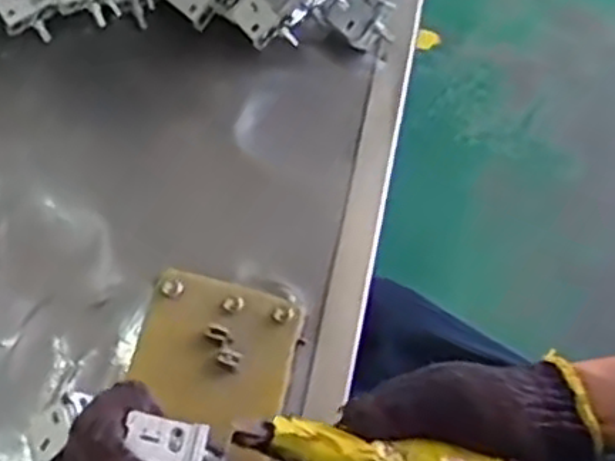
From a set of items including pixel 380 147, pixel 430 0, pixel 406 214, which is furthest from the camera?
pixel 430 0

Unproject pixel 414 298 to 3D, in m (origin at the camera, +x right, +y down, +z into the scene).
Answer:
(0.086, 0.054, 0.693)

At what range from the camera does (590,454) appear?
45.1 centimetres

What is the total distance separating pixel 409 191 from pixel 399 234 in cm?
7.8

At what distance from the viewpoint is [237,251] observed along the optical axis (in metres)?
0.629

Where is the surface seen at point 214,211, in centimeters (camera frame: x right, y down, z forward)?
(-7.3, -1.5, 66.4)

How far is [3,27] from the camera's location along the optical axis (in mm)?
640

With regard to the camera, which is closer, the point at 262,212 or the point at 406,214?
the point at 262,212

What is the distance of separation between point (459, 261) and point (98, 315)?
3.394ft

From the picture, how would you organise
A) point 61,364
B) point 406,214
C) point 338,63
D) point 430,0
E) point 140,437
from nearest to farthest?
1. point 140,437
2. point 61,364
3. point 338,63
4. point 406,214
5. point 430,0

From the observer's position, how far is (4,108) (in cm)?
62.4

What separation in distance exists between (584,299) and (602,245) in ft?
0.360

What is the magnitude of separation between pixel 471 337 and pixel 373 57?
0.232 meters

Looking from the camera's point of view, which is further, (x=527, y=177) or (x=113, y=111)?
(x=527, y=177)

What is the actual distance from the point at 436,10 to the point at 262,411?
1.312 meters

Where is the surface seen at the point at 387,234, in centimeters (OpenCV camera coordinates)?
(13.7, 0.6, 146.8)

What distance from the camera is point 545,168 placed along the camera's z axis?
1560 mm

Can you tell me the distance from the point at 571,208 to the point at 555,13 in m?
0.443

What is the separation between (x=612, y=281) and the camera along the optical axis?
152.7 centimetres

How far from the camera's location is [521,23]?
172.3 centimetres

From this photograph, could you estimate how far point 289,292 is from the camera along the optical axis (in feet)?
1.835

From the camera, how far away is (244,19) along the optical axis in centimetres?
63.8

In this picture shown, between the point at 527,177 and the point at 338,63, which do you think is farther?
the point at 527,177
